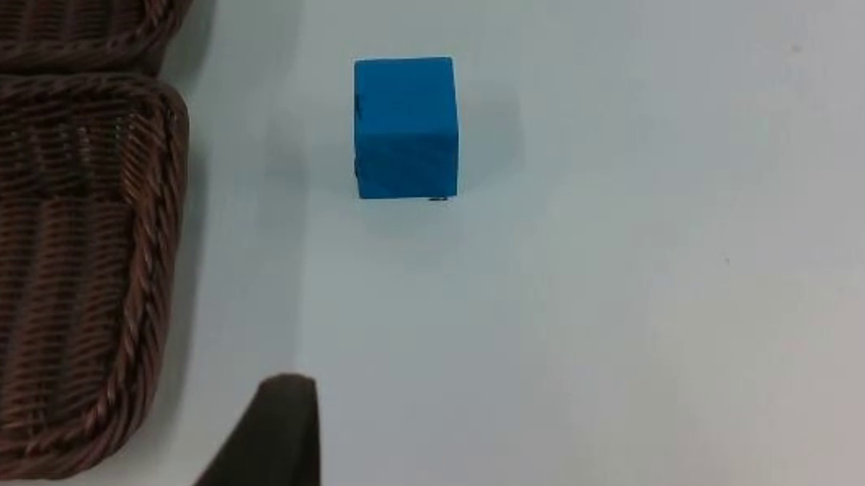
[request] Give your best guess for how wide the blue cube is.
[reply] 1.8 inches
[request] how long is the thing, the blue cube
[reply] 2.6 inches
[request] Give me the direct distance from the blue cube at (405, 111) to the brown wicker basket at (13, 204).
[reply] 7.7 inches
